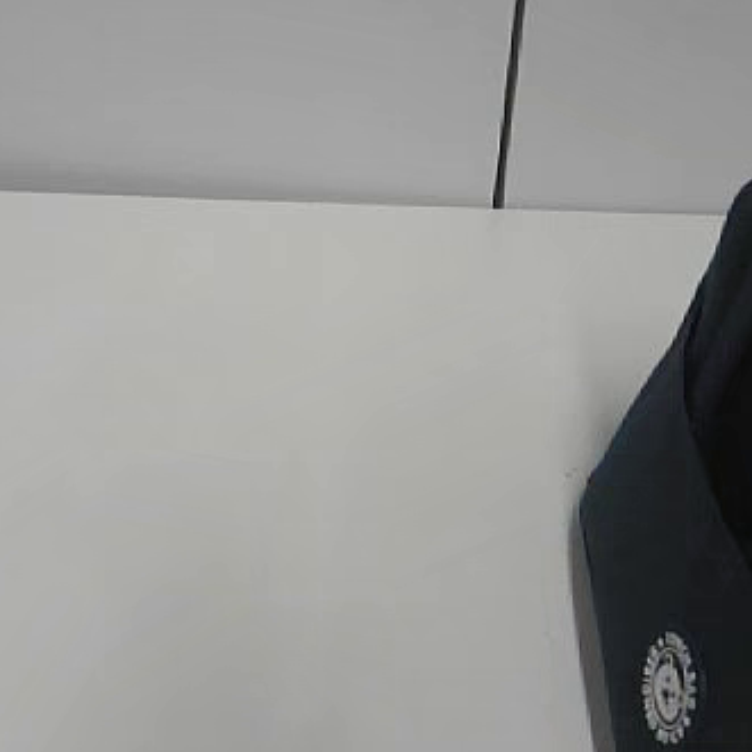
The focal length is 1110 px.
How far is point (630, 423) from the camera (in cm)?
42.5
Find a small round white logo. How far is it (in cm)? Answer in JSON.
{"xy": [669, 687], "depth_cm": 36.0}
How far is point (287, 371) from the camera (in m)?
0.532
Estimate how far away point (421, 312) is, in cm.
56.8
